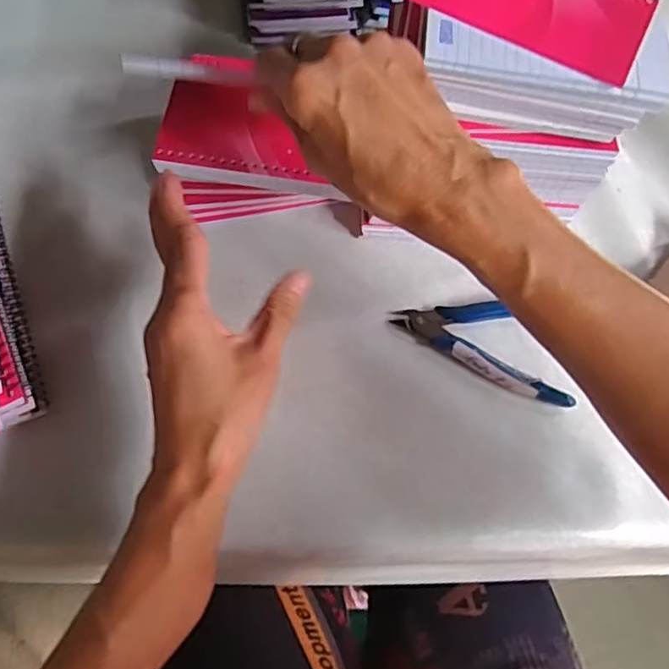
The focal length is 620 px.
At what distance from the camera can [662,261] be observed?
17.92 inches

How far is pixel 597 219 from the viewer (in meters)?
0.465

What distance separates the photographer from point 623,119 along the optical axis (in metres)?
0.336

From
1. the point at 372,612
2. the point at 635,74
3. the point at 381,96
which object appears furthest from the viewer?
the point at 372,612

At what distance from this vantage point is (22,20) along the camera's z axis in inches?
18.96

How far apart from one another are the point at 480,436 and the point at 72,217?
30.9 centimetres

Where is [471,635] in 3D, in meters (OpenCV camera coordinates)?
(0.100, 0.221, 0.492)

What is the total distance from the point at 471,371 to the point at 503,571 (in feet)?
0.463

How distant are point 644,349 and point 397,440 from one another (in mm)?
163

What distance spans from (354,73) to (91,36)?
34.1 centimetres

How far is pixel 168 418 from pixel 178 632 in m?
0.095

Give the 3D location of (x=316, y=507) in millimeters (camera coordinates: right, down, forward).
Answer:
(-11, 99, 371)

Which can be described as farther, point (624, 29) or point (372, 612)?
point (372, 612)

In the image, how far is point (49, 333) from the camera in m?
0.382

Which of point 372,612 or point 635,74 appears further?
point 372,612

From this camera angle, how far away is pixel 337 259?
0.430 m

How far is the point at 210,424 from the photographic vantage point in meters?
0.275

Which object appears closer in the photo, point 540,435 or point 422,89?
point 422,89

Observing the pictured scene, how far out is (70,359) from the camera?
1.247 ft

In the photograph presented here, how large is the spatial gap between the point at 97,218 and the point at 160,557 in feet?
0.830

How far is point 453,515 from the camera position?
1.240 ft

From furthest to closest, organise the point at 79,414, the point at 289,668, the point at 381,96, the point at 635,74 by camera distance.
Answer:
the point at 289,668 → the point at 79,414 → the point at 635,74 → the point at 381,96

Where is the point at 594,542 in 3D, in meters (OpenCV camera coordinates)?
(0.148, 0.118, 0.381)
